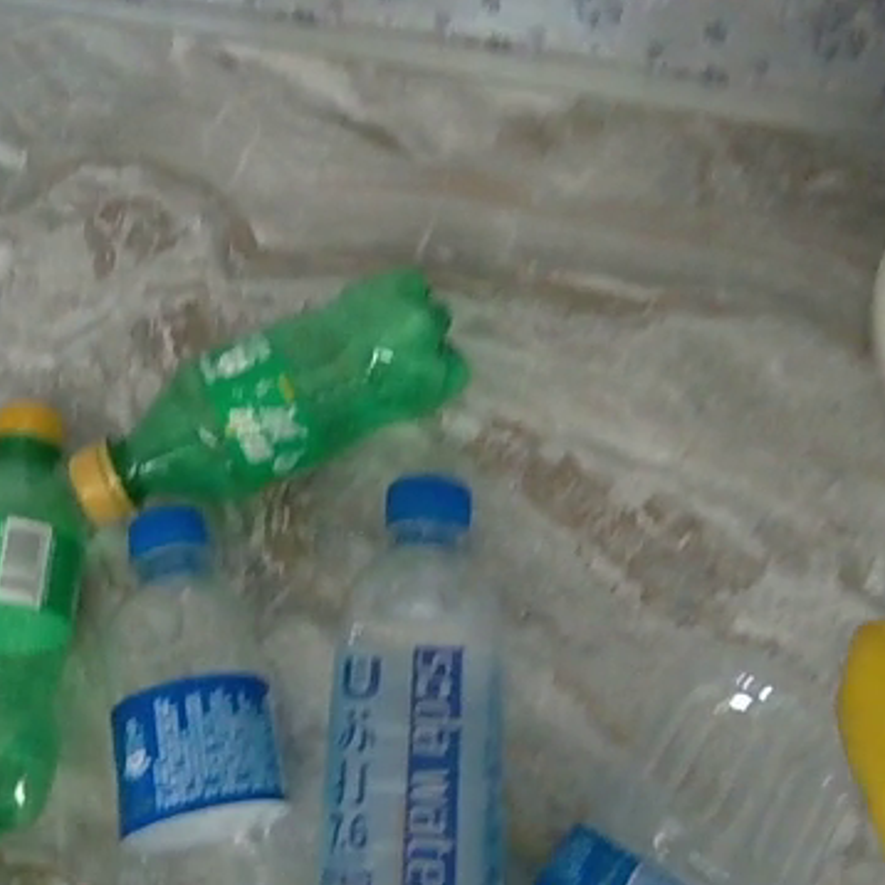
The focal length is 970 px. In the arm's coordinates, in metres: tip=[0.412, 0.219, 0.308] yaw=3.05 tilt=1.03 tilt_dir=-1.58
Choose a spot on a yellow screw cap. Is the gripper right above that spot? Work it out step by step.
Yellow screw cap: pixel (25, 419)
Spot straight below the gripper: (468, 850)
Gap right in the image ≈ -0.170 m
Gap up in the image ≈ 0.161 m
Image right, in the arm's axes = (cos(yaw), sin(yaw)) = (cos(3.05), sin(3.05)) = (-0.996, 0.091)
Image up, in the arm's axes = (-sin(yaw), cos(yaw)) = (-0.091, -0.996)
Move = gap right · image right + gap up · image up = -0.170 · (-0.996, 0.091) + 0.161 · (-0.091, -0.996) = (0.155, -0.176) m
Goal = tip + move = (0.412, 0.219) + (0.155, -0.176) = (0.567, 0.043) m
Distance to move = √(0.155² + (-0.176)²) = 0.235 m
Lined up (within 0.02 m)? 0.235 ≥ 0.02, so no
